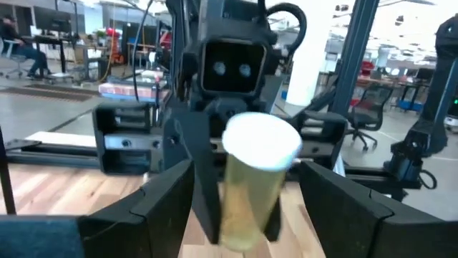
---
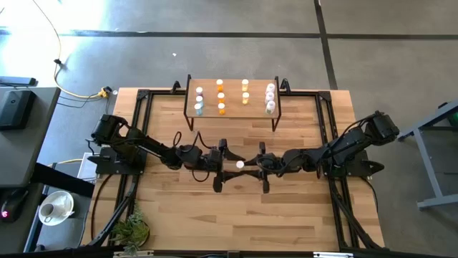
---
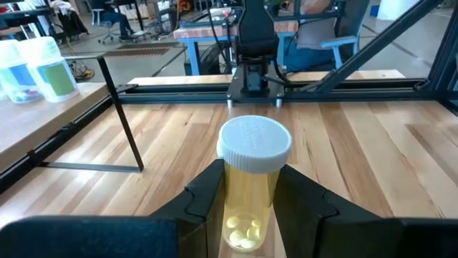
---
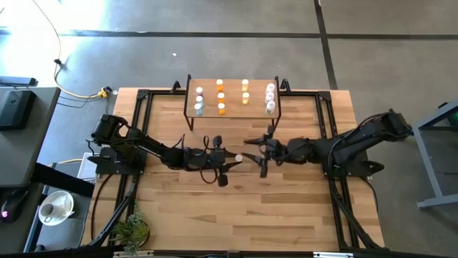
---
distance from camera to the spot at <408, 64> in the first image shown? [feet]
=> That's 14.6 feet.
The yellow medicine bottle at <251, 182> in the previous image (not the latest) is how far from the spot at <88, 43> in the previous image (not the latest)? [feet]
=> Best guess: 18.6 feet.
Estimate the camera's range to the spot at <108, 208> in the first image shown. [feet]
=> The spot at <108, 208> in the first image shown sits about 0.2 feet away.
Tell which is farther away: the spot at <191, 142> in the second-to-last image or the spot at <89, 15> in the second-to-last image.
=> Looks like the spot at <89, 15> in the second-to-last image.
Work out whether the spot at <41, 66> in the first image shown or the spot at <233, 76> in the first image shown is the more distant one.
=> The spot at <41, 66> in the first image shown, I'd say.
